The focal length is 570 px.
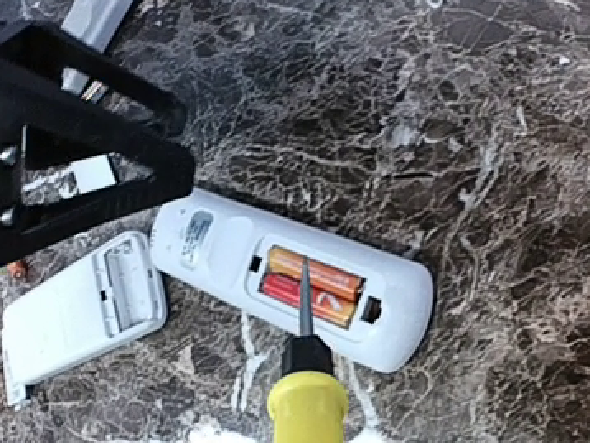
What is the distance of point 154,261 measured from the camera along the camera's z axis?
0.919 ft

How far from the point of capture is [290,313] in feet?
0.754

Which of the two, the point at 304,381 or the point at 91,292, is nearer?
the point at 304,381

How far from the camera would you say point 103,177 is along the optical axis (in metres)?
0.325

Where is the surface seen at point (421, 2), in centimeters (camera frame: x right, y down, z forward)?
(5.9, -10.3, 24.7)

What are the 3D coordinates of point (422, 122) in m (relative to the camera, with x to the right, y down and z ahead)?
(0.055, -0.043, 0.237)

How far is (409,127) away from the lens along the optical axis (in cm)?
24.0

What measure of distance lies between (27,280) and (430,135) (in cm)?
27.6

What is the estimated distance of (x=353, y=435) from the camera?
0.743 feet

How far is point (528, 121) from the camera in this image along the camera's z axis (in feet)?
0.705

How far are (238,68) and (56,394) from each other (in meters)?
0.224

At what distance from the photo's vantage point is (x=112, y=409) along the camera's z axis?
294mm

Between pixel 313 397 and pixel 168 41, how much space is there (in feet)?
0.863

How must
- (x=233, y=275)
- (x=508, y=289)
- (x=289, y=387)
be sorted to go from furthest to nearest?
1. (x=233, y=275)
2. (x=508, y=289)
3. (x=289, y=387)

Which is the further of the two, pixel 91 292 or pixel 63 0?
pixel 63 0

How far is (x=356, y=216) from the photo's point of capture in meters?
0.244

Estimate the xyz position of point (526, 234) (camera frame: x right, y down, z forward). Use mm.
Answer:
(90, 5, 208)

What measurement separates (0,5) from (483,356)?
49.2cm

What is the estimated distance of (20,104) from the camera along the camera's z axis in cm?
15.4

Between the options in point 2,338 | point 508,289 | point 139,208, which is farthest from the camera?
point 2,338

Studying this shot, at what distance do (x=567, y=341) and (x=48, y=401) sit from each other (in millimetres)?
298

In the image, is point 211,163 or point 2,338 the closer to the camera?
point 211,163

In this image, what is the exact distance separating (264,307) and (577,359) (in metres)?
0.129
